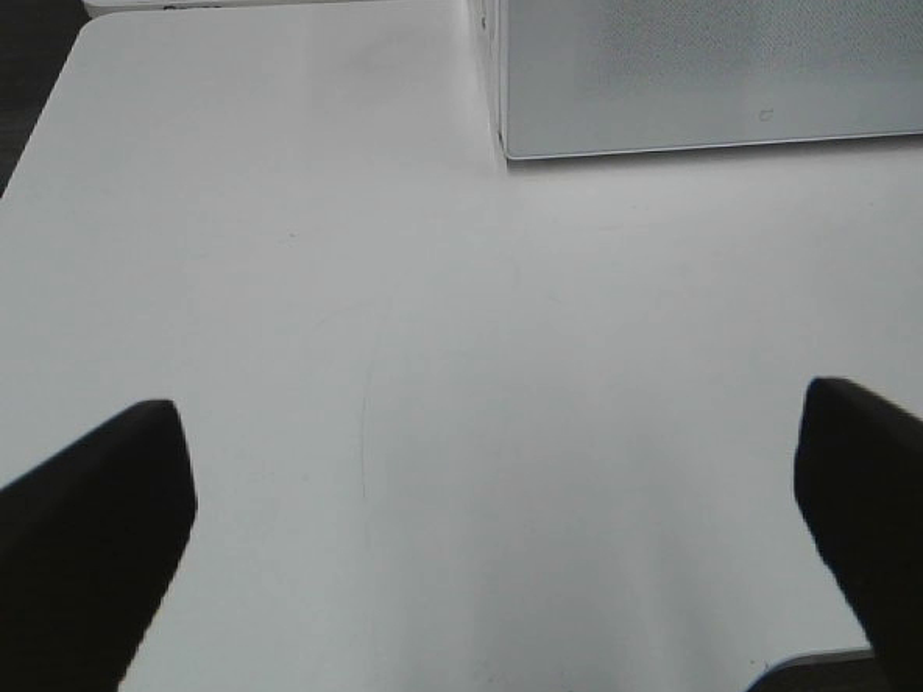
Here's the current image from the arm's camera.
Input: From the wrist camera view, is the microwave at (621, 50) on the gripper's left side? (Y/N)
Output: N
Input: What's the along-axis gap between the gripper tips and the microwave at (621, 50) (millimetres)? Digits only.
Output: 374
